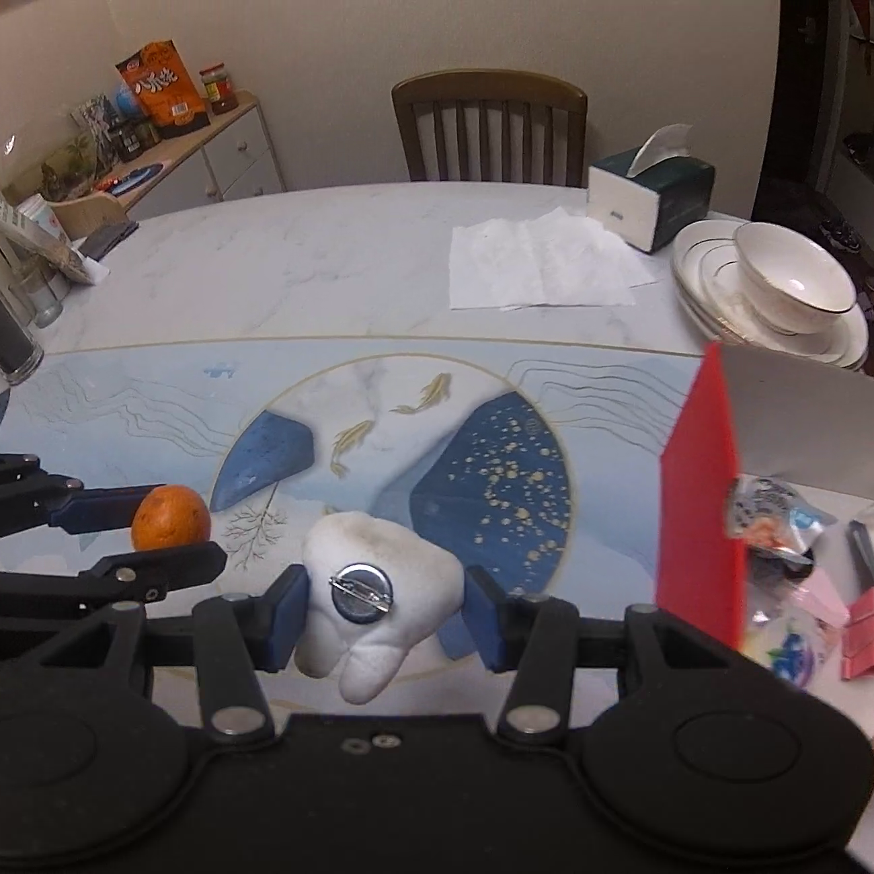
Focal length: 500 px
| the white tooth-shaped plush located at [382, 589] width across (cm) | 3.7 |
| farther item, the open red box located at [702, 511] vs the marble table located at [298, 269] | marble table |
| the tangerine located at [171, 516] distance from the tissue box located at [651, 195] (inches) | 18.1 |
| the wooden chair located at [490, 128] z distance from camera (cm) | 97.2 |
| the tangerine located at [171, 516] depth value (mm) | 174 |
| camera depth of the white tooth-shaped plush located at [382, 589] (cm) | 12.6 |
